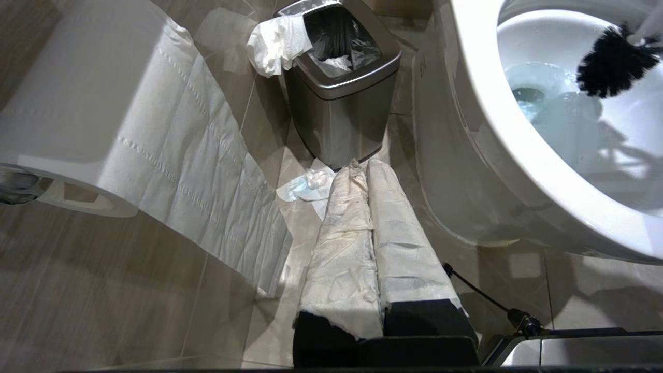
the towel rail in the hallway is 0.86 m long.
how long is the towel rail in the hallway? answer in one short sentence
the towel rail in the hallway is 0.86 m long.
Is pixel (193, 226) more in the foreground than pixel (579, 230)?
yes
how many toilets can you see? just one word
one
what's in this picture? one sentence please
a gripper with two wrapped fingers is pointing toward a small bin in a bathroom, with a toilet on the right and a roll of toilet paper on the left.
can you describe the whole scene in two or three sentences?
this is a view of a tiled bathroom, with a white toilet on the right and a black-bristled brush over its bowl. a lined bin stands near the top with white paper hanging over its rim, and more crumpled paper lies on the floor by it. a toilet roll hangs on the left, and two gripper fingers wrapped in whitish material reach in from the bottom.
Give me the direct distance from pixel (628, 172) to the toilet roll at pixel (103, 119). Give it in mm.
616
From the viewpoint of this shot, is the toilet roll at pixel (103, 119) under 60 mm away?
no
